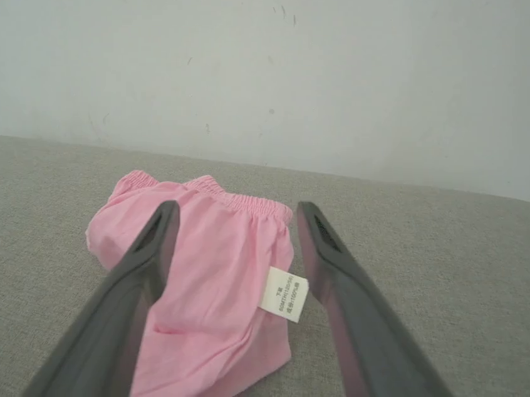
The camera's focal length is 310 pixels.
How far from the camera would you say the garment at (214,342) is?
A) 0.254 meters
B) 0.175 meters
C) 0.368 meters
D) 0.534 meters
B)
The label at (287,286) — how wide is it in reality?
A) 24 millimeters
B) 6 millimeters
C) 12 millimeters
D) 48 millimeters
A)
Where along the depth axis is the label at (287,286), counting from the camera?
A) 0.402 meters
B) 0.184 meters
B)
